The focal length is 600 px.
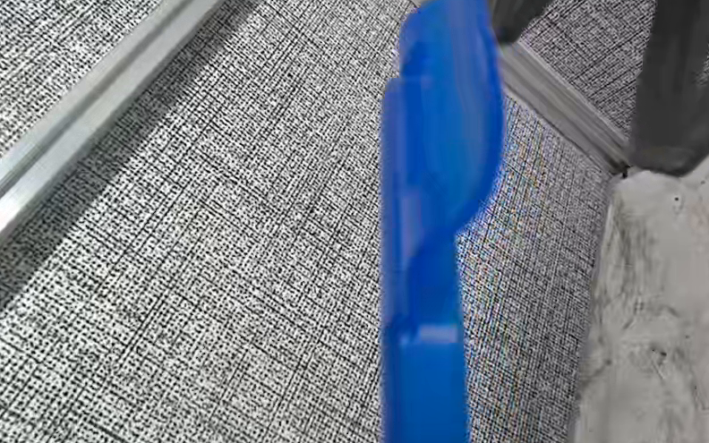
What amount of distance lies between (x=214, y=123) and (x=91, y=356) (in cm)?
18.8

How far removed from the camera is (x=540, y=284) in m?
0.613

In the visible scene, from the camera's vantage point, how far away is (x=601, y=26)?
1.993ft

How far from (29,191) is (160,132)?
0.371ft

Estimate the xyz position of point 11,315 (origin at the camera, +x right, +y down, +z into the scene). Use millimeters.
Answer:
(-215, 53, 415)

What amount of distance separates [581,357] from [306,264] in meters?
0.268

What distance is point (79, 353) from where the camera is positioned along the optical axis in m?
0.426

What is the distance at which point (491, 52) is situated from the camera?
0.076m

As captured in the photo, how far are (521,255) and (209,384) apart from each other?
0.328m

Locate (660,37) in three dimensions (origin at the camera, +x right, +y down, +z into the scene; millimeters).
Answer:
(68, -38, 123)

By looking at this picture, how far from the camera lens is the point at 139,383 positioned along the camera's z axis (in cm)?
43.7

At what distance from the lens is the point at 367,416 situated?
49.9cm

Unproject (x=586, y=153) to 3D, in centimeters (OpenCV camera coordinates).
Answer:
(28.8, -7.9, 70.8)

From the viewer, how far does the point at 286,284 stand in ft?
1.646

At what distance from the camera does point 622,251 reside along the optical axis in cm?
58.0

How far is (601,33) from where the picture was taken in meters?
0.614

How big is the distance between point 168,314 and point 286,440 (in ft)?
0.400
